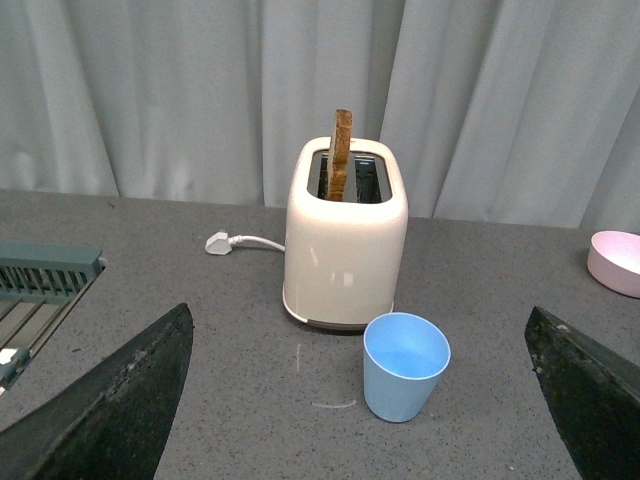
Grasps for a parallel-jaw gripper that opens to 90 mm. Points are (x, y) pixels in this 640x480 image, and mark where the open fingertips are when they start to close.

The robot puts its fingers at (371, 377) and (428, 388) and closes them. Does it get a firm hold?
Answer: No

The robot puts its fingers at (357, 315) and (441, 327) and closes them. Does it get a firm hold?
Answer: No

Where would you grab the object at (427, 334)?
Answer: [[355, 351], [449, 380]]

